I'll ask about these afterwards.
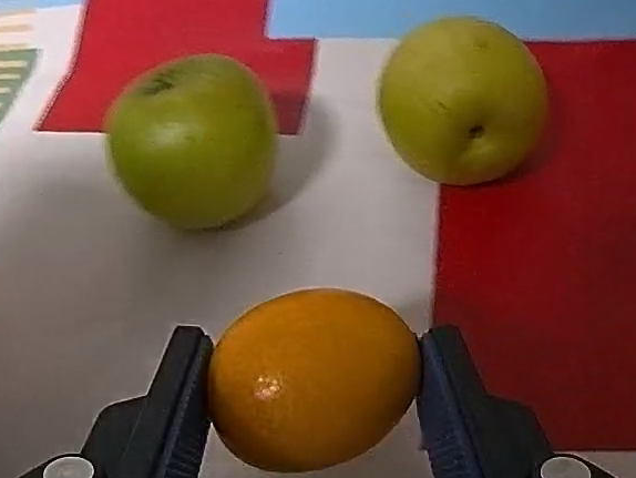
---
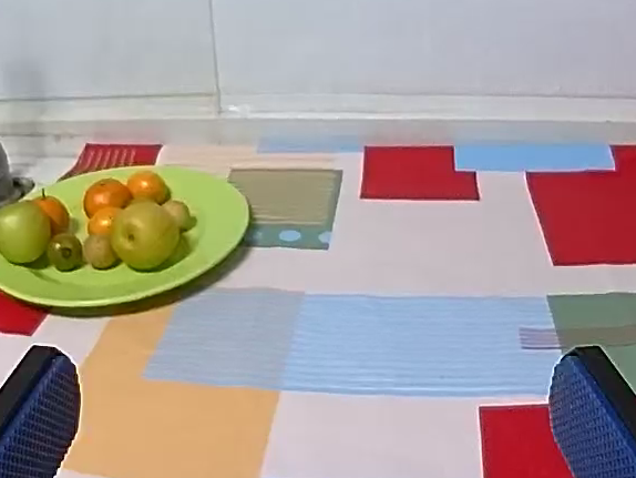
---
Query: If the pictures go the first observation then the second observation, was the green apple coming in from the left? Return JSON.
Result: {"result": "no"}
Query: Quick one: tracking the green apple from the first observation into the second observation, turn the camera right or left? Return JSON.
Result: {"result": "left"}
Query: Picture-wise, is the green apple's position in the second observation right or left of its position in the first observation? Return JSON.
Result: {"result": "left"}
